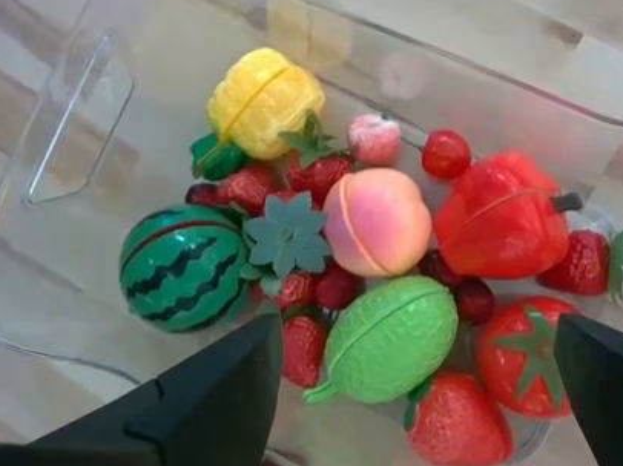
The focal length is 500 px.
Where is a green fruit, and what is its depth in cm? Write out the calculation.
Pixel: (392, 339)
Opposite edges: (365, 402), (416, 275)
Size in pixels = √((416 − 365)² + (402 − 275)²) = 137 px
Real size ≈ 6.3 cm
Distance = focal length × real size / size in pixels = 500 × 6.3 / 137 = 23.0 cm
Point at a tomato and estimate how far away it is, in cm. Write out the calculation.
Pixel: (530, 353)
Opposite edges: (520, 415), (526, 300)
Size in pixels = √((526 − 520)² + (415 − 300)²) = 115 px
Real size ≈ 5.0 cm
Distance = focal length × real size / size in pixels = 500 × 5.0 / 115 = 21.7 cm
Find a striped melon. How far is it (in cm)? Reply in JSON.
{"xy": [184, 267], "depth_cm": 22.2}
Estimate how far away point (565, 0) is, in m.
0.271
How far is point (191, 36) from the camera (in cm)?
29.7
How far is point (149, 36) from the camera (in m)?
0.300
